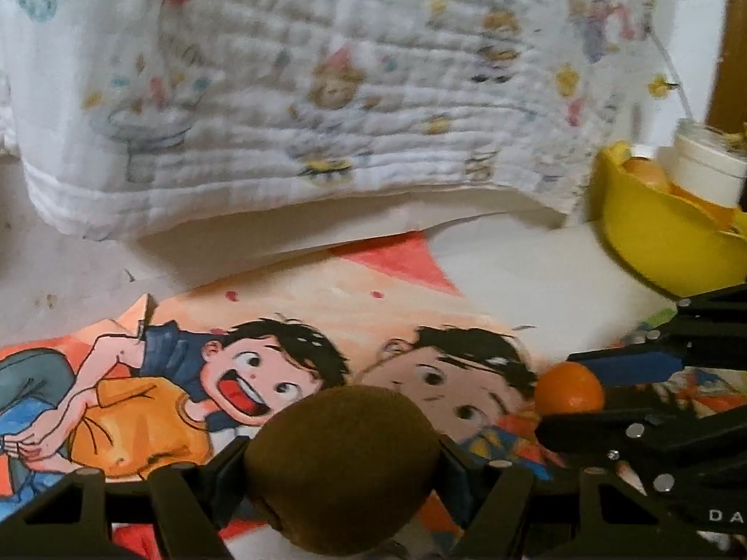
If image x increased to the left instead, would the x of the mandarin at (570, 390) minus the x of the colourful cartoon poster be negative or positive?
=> negative
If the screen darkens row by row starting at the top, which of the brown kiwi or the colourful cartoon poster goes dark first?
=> the colourful cartoon poster
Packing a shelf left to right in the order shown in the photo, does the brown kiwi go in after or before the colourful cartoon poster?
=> after
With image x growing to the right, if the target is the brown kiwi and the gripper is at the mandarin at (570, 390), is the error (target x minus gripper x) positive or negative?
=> negative
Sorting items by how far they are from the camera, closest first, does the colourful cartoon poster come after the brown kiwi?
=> yes
